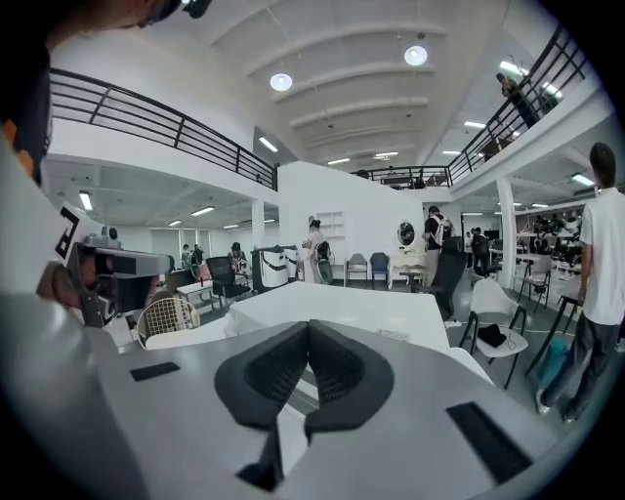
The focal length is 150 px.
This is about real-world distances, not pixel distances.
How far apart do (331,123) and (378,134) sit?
2.133 metres

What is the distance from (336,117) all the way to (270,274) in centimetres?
612.9

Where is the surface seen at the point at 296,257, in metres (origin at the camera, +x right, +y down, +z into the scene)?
(-0.370, 0.249, 3.877)

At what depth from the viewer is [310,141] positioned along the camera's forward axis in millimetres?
6017

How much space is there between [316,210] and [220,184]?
7.846 feet

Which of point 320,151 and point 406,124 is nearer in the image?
point 406,124

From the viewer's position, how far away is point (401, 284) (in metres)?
3.082

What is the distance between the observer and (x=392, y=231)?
3263mm

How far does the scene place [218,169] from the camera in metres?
2.492

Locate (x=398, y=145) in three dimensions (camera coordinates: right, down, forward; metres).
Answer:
(4.179, -4.862, 5.512)

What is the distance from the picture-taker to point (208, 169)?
2.287m

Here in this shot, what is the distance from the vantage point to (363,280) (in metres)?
3.492

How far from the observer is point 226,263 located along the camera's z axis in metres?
2.574

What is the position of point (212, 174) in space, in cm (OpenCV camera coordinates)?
(-190.3, -143.3, 238.7)

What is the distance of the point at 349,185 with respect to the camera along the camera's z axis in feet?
11.729

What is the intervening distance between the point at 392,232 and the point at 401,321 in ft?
11.765

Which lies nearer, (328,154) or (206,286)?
(206,286)

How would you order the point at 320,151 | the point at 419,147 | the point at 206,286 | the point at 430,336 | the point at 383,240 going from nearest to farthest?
the point at 430,336
the point at 206,286
the point at 383,240
the point at 419,147
the point at 320,151

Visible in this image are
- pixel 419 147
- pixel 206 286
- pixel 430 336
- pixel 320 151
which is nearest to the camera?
pixel 430 336

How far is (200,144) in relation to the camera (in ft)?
7.592

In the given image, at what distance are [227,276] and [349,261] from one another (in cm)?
269.2

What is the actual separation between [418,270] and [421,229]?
0.990 metres

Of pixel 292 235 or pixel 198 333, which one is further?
pixel 292 235
